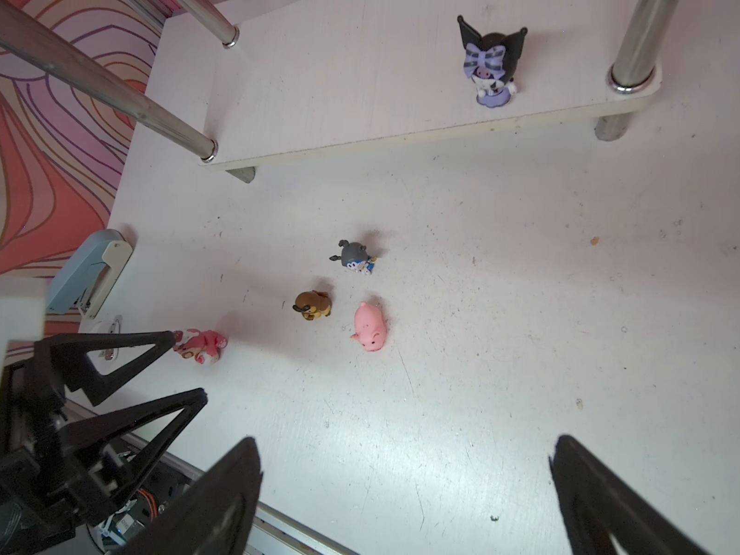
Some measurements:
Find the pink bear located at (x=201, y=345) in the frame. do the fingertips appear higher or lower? In the frame, the fingertips appear lower than the pink bear located at (x=201, y=345).
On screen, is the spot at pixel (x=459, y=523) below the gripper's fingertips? Yes.
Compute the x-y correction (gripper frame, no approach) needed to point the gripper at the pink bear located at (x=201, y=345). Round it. It's 10 inches left and 6 inches down in the gripper's frame.
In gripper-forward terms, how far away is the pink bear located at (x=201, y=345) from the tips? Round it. Around 10 inches to go.
